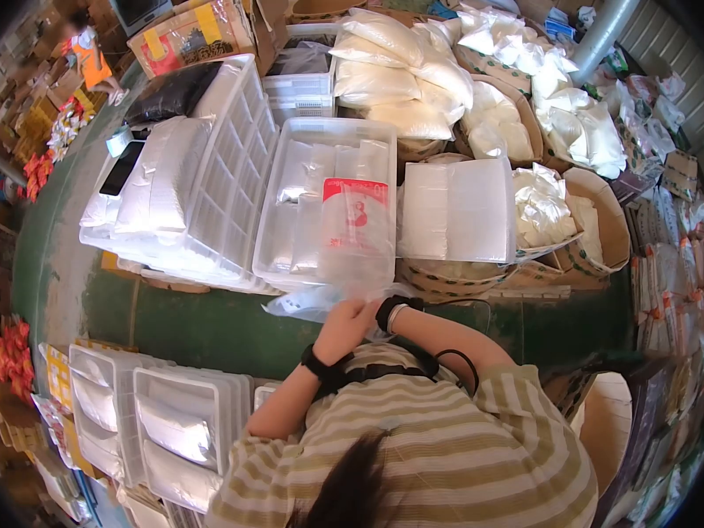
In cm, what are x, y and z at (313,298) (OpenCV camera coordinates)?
(-9.4, 8.4, 65.3)

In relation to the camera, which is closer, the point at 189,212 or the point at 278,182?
the point at 189,212

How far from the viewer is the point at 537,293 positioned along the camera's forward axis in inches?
50.68

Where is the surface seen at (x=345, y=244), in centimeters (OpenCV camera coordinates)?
(-1.8, -5.0, 71.1)

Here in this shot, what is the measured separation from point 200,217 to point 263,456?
460 millimetres

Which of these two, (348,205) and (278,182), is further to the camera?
(278,182)

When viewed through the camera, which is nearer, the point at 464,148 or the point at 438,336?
the point at 438,336

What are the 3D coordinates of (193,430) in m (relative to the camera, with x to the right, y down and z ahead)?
(-0.517, 0.550, 0.647)

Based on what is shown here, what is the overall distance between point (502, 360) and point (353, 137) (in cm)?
91.6

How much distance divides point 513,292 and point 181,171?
148.3cm

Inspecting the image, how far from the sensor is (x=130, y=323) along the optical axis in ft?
4.310

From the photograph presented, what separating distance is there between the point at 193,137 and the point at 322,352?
478 mm

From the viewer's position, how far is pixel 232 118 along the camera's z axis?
1.772ft

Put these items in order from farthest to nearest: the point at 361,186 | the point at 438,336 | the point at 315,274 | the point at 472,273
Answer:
the point at 472,273 → the point at 361,186 → the point at 315,274 → the point at 438,336

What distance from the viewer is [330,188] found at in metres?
0.799

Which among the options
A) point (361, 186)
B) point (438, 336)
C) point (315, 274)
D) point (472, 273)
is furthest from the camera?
point (472, 273)

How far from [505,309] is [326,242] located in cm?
119.8

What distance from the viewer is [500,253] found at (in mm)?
816

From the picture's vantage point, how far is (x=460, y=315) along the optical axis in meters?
1.390

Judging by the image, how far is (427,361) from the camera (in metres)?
0.405

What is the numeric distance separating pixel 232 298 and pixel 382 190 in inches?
38.85

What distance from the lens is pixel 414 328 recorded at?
1.386ft

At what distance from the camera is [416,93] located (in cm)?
88.5
